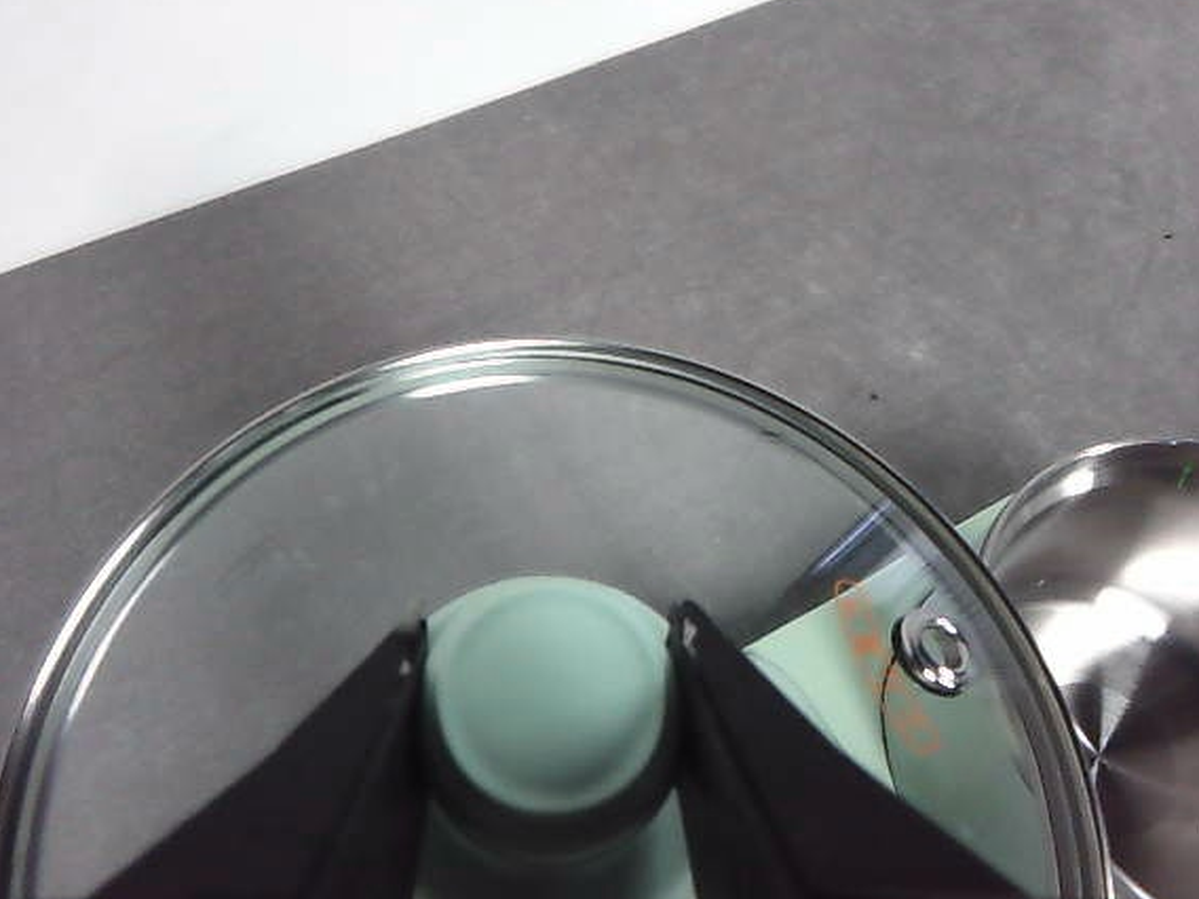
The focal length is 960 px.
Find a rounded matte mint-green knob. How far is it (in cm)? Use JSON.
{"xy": [549, 737], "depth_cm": 10.0}
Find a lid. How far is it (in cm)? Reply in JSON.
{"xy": [423, 480], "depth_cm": 16.8}
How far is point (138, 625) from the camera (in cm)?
14.8
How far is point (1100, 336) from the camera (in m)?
0.512
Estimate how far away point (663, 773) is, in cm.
10.1
